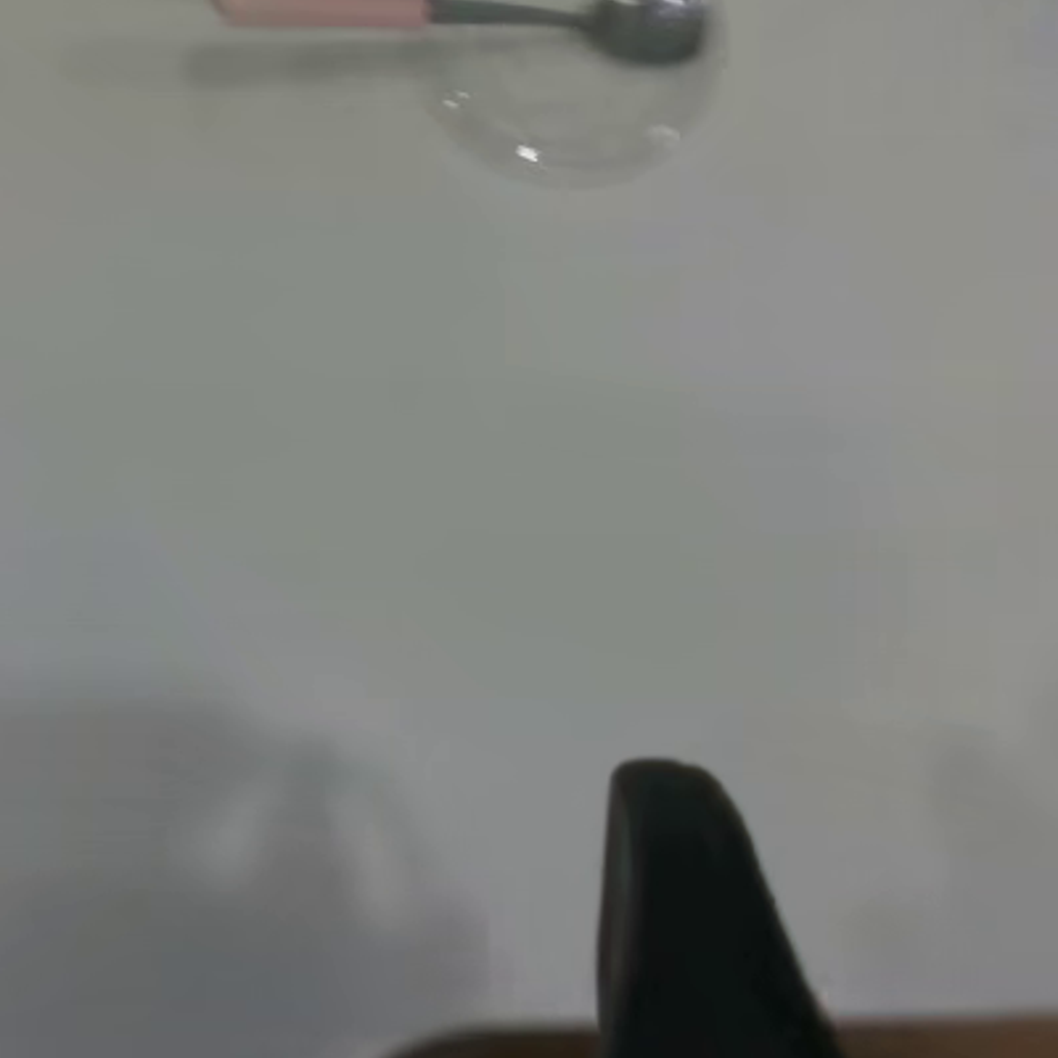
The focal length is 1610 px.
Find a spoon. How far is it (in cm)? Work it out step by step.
Location: (646, 22)
Edges: (217, 11), (706, 23)
Span in the image = √((706 - 217)² + (23 - 11)²) = 489 px
Real span ≈ 14.0 cm
Distance = focal length × real span / span in the image = 1610 × 14.0 / 489 = 46.1 cm
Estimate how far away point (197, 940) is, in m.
0.417
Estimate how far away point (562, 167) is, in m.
0.458
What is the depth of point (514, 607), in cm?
43.8
